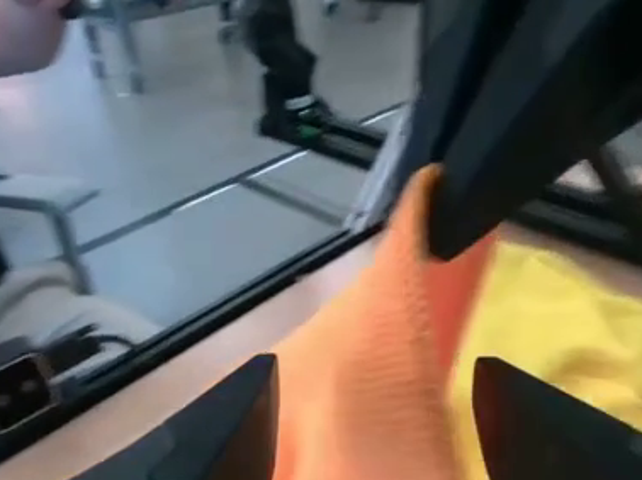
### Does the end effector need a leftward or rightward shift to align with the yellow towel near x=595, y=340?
Right.

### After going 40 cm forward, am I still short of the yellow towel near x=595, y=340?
Nope.

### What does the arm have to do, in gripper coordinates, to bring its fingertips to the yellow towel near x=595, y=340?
Right by 15.3 cm, down by 8.0 cm, forward by 20.6 cm.

